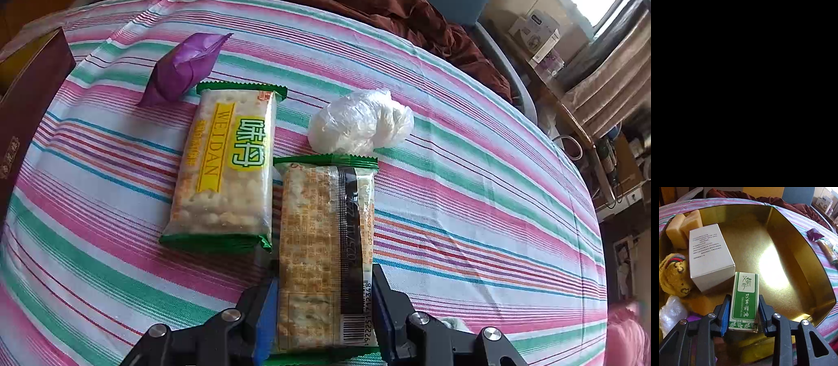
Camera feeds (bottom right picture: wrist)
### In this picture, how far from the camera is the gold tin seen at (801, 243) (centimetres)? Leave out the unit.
16.5

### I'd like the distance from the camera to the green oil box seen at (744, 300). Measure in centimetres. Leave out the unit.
9.7

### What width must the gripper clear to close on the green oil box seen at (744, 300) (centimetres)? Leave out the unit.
2.8

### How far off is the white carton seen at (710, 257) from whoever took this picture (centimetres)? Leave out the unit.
10.4

